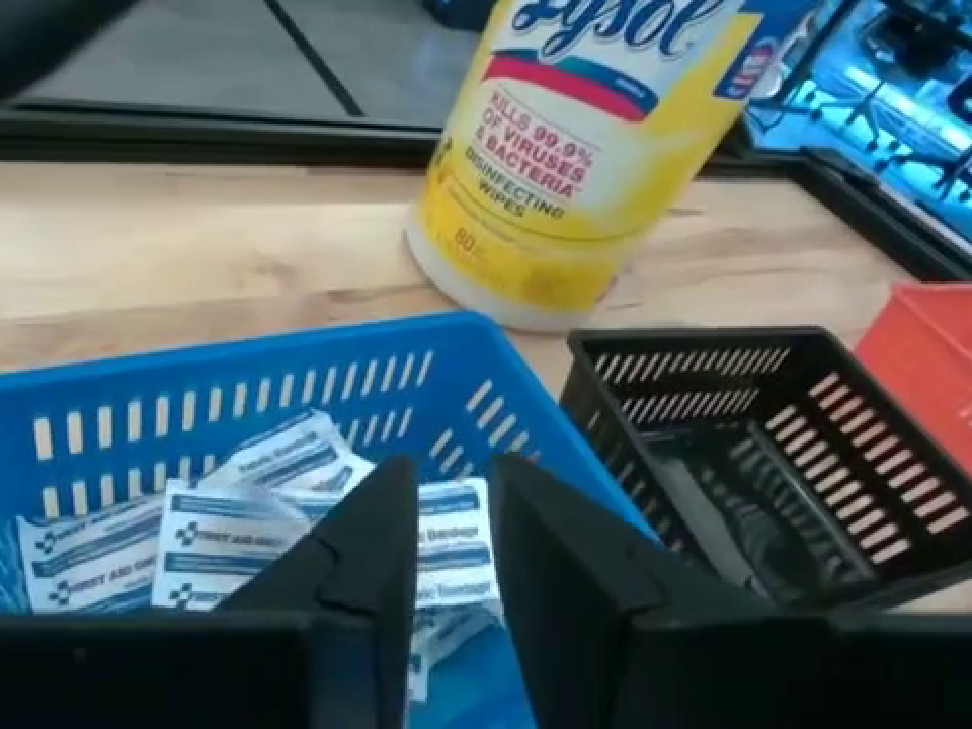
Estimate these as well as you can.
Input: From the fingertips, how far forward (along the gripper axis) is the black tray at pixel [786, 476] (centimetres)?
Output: 17.6 centimetres.
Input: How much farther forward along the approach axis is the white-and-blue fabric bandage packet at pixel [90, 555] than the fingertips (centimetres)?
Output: Roughly 4.4 centimetres.
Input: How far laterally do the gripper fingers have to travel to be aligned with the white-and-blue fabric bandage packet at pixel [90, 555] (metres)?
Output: 0.089 metres to the left or so.
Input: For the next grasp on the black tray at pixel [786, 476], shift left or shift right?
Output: It's right for the black tray at pixel [786, 476].
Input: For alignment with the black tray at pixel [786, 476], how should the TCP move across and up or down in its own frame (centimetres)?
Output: It's 17.3 centimetres to the right and 9.7 centimetres down.
